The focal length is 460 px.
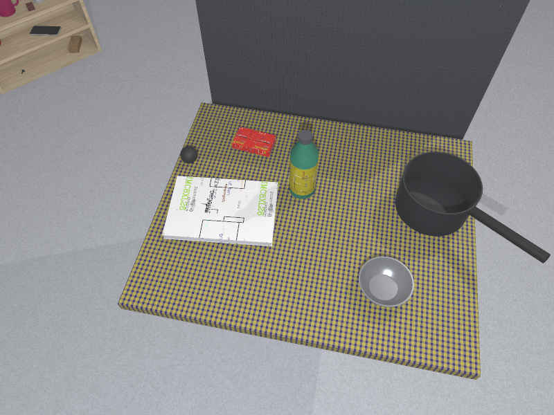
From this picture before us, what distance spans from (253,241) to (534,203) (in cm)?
160.1

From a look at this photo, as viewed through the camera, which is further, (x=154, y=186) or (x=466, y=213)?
(x=154, y=186)

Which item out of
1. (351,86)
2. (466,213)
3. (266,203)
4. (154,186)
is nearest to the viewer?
(466,213)

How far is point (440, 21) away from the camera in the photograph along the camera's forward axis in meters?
1.055

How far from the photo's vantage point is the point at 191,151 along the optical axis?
113.1cm

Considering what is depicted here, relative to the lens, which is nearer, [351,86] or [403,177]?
[403,177]

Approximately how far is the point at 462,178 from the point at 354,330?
439mm

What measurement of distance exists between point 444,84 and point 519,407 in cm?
115.9

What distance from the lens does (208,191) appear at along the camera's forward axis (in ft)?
3.584

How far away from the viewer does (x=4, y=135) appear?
7.596ft

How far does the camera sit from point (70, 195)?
2111 millimetres

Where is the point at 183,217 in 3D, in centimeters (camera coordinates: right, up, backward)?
(-21.3, -2.3, -105.3)

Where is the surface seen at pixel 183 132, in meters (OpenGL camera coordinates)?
(-0.469, 0.375, -2.321)

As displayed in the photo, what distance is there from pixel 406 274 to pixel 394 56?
0.550 metres

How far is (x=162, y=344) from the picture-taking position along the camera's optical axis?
5.682 feet

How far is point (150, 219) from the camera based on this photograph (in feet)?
6.682

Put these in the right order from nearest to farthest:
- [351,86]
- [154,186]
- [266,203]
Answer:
[266,203], [351,86], [154,186]

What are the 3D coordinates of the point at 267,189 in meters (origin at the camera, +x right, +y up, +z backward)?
(-0.022, 0.042, -1.095)

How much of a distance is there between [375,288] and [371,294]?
0.055 ft

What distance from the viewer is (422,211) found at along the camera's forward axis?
0.984 meters

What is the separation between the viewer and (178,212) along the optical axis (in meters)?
1.061

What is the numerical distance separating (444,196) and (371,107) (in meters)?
0.354
